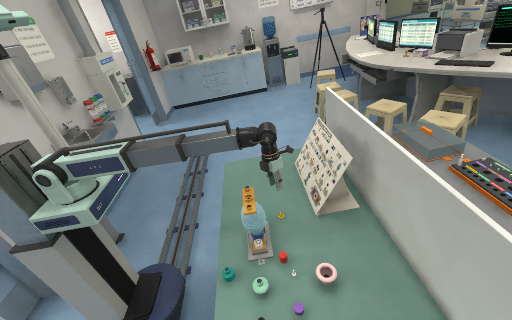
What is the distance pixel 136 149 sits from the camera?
2.841 feet

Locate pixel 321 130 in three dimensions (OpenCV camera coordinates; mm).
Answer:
(323, -145, 1182)

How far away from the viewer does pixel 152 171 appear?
3.203 meters

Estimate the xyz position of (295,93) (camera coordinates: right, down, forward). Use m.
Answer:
(0.795, -1.339, 4.829)

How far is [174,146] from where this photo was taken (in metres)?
0.848

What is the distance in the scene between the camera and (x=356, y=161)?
1089 mm

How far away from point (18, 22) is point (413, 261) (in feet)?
5.321

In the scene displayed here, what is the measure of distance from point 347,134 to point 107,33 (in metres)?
5.732

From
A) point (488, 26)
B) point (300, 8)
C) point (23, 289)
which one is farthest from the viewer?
point (488, 26)

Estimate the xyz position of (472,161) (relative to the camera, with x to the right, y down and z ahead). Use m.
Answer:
(0.999, 0.007, 1.107)

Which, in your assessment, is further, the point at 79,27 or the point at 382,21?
the point at 382,21

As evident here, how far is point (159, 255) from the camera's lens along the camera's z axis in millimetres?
1999

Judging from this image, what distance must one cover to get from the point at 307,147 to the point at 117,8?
4.219 metres

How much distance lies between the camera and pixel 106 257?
1298 millimetres

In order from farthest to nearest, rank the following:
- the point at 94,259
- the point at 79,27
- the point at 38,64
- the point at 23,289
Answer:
the point at 79,27, the point at 38,64, the point at 23,289, the point at 94,259

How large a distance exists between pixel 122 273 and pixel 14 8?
229.1 centimetres

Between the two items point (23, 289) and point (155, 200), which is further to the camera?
point (155, 200)

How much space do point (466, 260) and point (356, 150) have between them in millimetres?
584

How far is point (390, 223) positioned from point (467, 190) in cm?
43.0

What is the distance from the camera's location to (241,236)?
40.03 inches

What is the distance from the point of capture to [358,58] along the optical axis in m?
3.247

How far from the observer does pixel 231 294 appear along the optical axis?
0.815 m

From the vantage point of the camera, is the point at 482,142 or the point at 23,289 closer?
the point at 23,289
